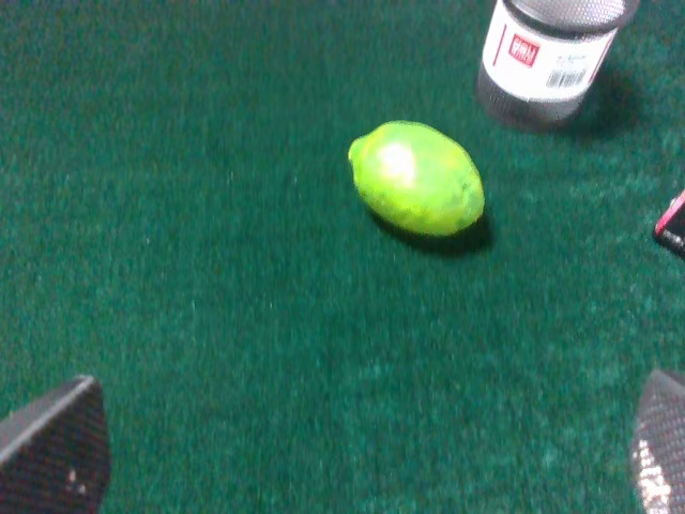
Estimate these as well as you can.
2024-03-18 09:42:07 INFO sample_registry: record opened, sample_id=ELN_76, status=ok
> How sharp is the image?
a bit soft and blurry
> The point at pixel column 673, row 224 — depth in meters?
0.411 metres
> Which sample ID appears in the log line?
ELN_76
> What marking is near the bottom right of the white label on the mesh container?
a barcode
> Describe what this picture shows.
A shiny yellow-green fruit, possibly a lemon or lime, lies on a dark green surface near a dark mesh container, with gripper fingers at the lower corners.
